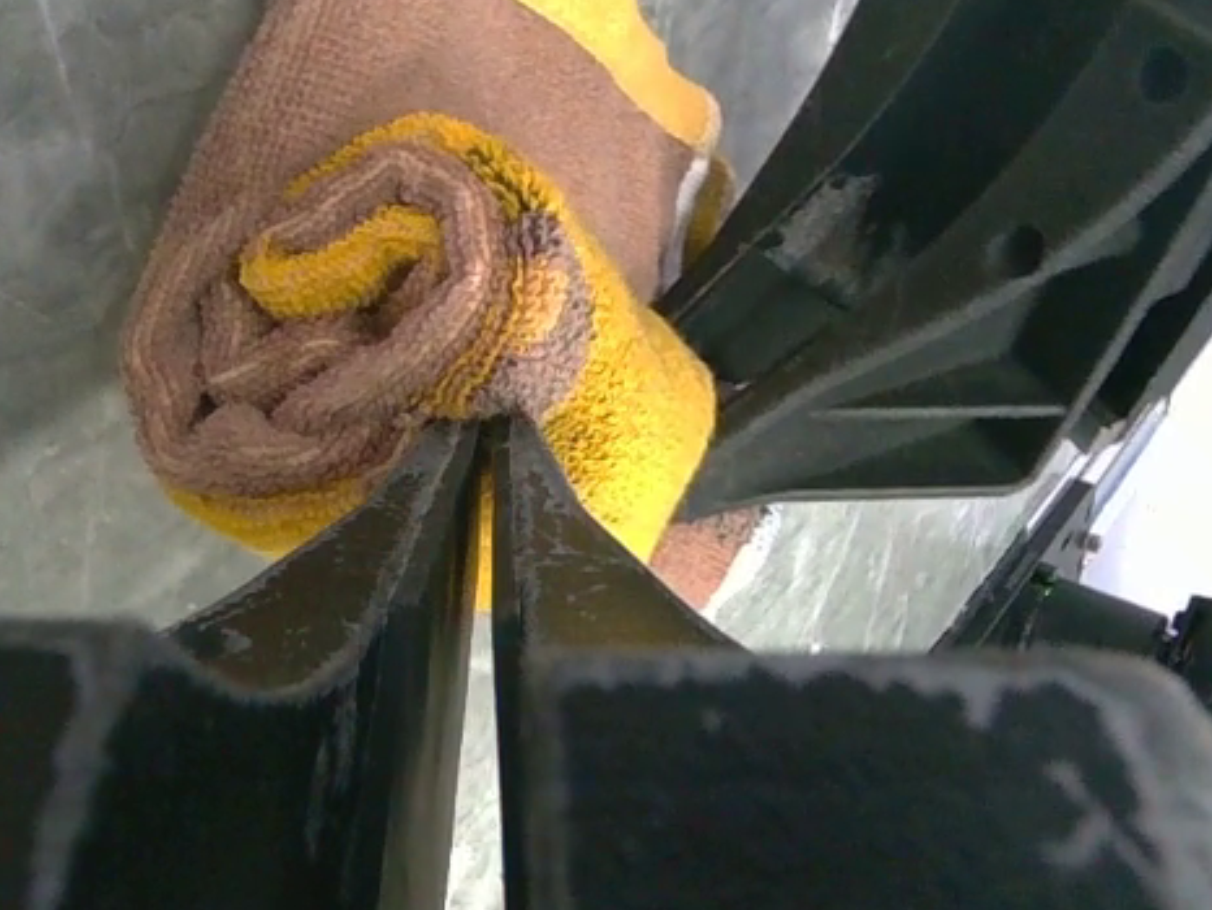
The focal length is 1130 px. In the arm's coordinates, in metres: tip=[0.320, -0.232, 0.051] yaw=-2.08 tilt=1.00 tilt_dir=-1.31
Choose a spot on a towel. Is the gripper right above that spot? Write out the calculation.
Towel: at (446, 206)
Where the gripper would land: (268, 358)
Gap right in the picture: about -0.006 m (measured parallel to the ground, though from here the point appears right of the landing spot)
Gap up in the picture: about 0.032 m
Picture right, in the arm's axes = (cos(yaw), sin(yaw)) = (cos(-2.08), sin(-2.08)) = (-0.487, -0.873)
Picture up, in the arm's axes = (-sin(yaw), cos(yaw)) = (0.873, -0.487)
Move = gap right * picture right + gap up * picture up = -0.006 * (-0.487, -0.873) + 0.032 * (0.873, -0.487) = (0.031, -0.010) m
New position = tip + move = (0.320, -0.232) + (0.031, -0.010) = (0.351, -0.242) m
Distance to move = sqrt(0.031^2 + (-0.010)^2) = 0.033 m
Lined up (within 0.02 m)? 0.033 >= 0.02, so no
